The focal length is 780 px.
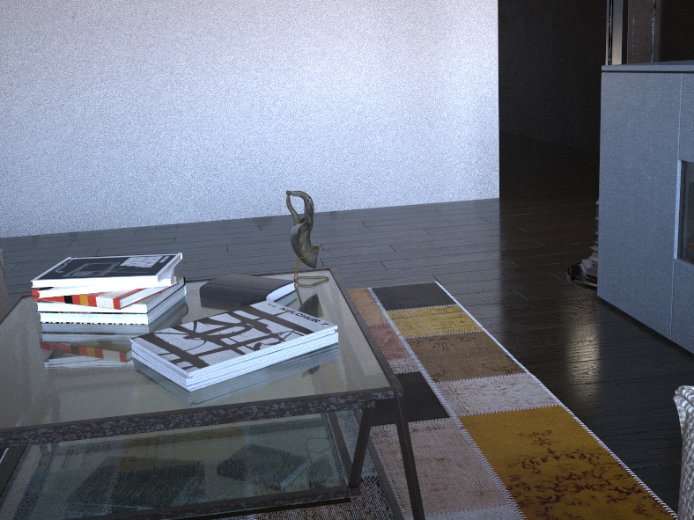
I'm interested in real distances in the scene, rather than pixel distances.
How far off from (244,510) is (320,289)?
23.3 inches

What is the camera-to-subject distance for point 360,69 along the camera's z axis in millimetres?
4657

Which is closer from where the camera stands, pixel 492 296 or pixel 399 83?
pixel 492 296

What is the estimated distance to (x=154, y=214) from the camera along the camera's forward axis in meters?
4.67

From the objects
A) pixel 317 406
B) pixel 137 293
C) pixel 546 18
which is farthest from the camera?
pixel 546 18

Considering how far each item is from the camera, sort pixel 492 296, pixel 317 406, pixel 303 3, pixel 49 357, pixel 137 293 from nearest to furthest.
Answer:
1. pixel 317 406
2. pixel 49 357
3. pixel 137 293
4. pixel 492 296
5. pixel 303 3

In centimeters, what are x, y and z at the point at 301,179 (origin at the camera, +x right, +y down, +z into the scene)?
(-28, -50, 476)

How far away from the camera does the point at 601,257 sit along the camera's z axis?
2.82 meters

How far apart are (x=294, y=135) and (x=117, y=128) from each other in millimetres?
1040

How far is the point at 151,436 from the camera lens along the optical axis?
156cm

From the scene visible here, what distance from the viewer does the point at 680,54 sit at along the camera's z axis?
5.49 metres

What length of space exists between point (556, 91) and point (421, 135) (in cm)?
328

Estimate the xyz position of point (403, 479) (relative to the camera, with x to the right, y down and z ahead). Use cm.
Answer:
(12, 48, 172)

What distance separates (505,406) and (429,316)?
2.48ft

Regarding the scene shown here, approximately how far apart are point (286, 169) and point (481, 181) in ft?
4.05

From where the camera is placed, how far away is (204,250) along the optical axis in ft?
13.1

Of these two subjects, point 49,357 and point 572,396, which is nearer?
point 49,357

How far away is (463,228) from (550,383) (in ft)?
6.69

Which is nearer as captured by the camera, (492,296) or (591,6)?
(492,296)

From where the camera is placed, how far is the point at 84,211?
460 centimetres

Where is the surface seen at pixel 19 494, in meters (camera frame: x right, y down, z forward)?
(-0.58, 0.41, 1.37)

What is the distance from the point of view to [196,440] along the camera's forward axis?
154cm

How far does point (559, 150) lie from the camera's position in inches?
279
